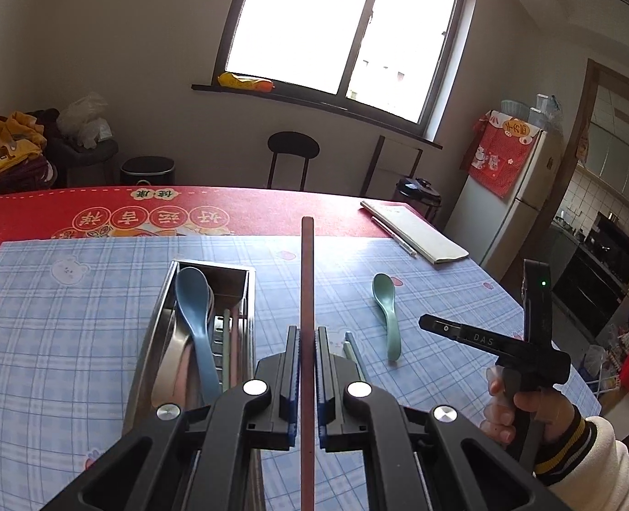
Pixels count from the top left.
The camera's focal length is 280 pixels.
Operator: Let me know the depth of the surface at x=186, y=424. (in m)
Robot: Roughly 0.060 m.
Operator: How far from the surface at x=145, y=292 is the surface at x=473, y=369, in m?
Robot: Roughly 0.434 m.
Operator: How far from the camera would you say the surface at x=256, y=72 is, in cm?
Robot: Roughly 116.3 cm.
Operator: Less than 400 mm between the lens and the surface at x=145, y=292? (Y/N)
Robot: Y.
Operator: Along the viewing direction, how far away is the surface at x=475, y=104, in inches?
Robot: Roughly 61.7 in.
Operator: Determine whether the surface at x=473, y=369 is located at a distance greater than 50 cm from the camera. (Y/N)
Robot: N.
